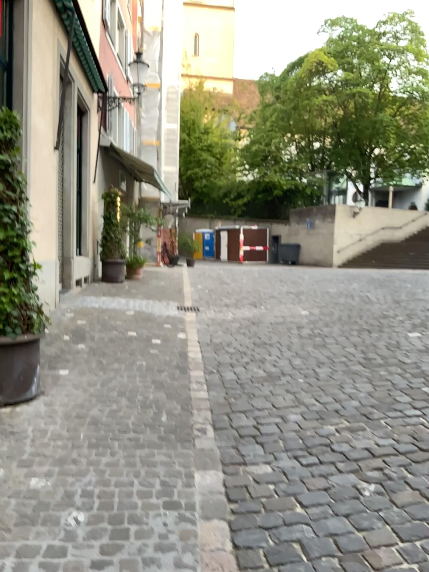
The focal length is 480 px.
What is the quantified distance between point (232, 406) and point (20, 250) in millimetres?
2032

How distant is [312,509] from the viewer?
2.41 meters

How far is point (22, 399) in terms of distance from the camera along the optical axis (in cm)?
361

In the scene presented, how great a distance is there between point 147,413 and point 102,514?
1.24 m

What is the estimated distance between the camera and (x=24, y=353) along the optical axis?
3607 millimetres

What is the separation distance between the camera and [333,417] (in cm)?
355

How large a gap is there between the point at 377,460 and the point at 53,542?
186 centimetres

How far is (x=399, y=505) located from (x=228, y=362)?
268 cm

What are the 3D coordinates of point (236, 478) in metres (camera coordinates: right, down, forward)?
(0.12, 1.10, 2.71)

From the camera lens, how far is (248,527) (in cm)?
228

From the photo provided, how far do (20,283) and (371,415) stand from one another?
281 centimetres

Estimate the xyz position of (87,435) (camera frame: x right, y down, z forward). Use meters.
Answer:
(-0.83, 0.98, 3.11)

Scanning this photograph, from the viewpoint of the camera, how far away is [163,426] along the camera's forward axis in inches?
131

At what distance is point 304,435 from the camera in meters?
3.26

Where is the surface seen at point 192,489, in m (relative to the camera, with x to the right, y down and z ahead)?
(-0.12, 1.10, 2.58)

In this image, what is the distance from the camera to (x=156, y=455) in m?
2.91

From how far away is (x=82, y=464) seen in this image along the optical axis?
8.98 feet

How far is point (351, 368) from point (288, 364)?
615 mm
